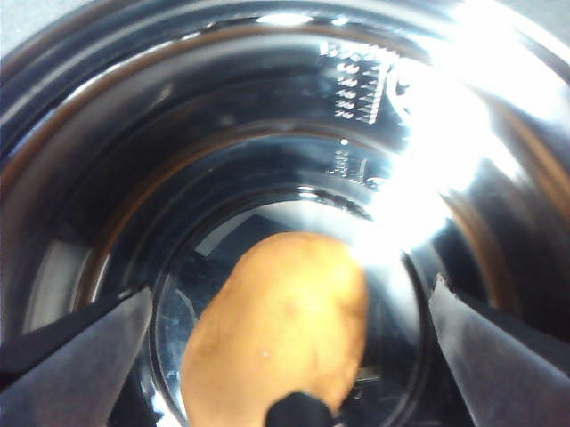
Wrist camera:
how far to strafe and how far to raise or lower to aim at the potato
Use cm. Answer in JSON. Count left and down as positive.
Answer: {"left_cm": 0.4, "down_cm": 1.0}
